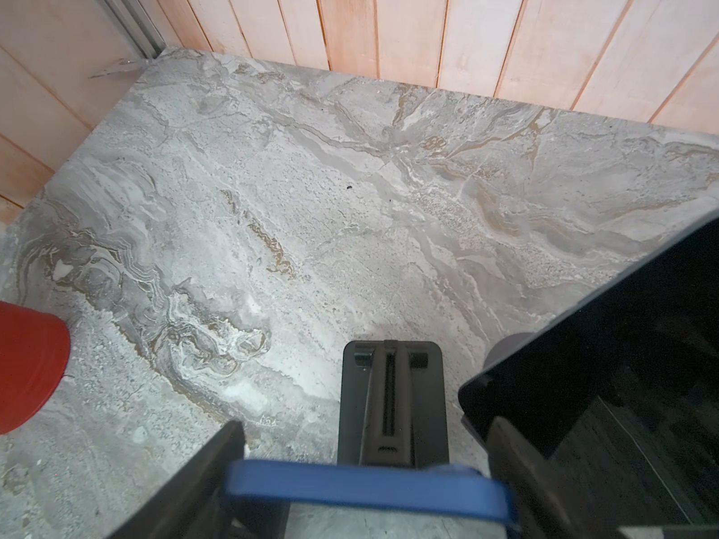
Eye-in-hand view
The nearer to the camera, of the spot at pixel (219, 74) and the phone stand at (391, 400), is the phone stand at (391, 400).
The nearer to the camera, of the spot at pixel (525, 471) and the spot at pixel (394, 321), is the spot at pixel (525, 471).
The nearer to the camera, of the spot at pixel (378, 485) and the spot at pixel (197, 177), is the spot at pixel (378, 485).
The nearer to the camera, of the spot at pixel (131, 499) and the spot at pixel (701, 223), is the spot at pixel (701, 223).
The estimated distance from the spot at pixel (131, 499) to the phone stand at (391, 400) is 19.4cm.
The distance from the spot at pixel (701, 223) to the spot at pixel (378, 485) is 10.2cm.
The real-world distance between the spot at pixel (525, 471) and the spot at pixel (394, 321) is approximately 16.0cm.
